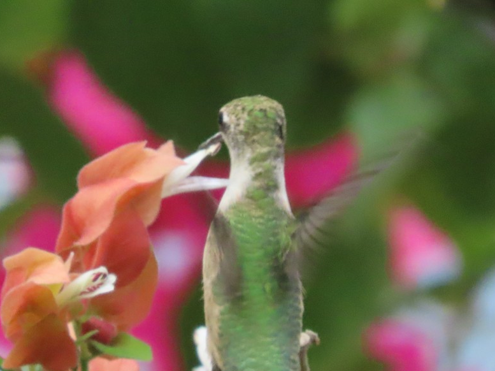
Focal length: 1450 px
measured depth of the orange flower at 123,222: 27.9 centimetres
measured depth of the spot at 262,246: 31.4 centimetres
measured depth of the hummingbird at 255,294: 31.4 centimetres
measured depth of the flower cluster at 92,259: 28.5 centimetres
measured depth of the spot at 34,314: 27.3 centimetres
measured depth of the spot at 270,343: 30.9 centimetres
